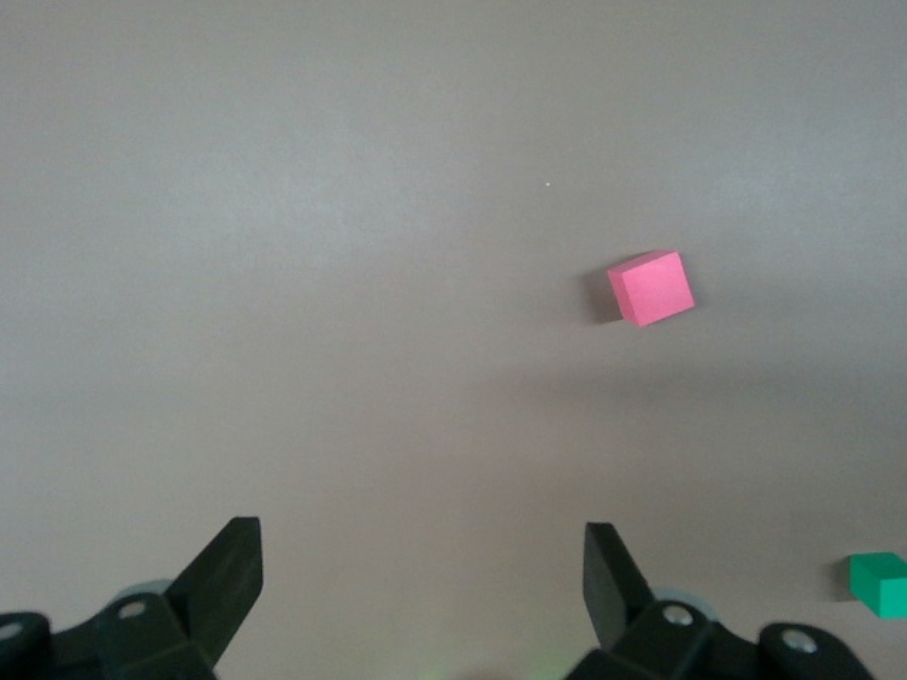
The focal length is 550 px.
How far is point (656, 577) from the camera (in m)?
0.67
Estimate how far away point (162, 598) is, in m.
0.11
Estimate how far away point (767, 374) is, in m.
0.62
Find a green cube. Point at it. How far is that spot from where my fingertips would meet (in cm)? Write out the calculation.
Where the fingertips would meet: pixel (423, 553), depth ≈ 16.4 cm
Green cube: pixel (876, 573), depth ≈ 62.6 cm
Ahead = object depth - fingertip depth = 62.6 - 16.4 = 46.2 cm
Right of the fingertips ≈ 49.1 cm
Down from the fingertips ≈ 19.9 cm
Distance = sqrt(ahead^2 + right^2 + down^2) = sqrt(46.2^2 + 49.1^2 + 19.9^2) = 70.3 cm
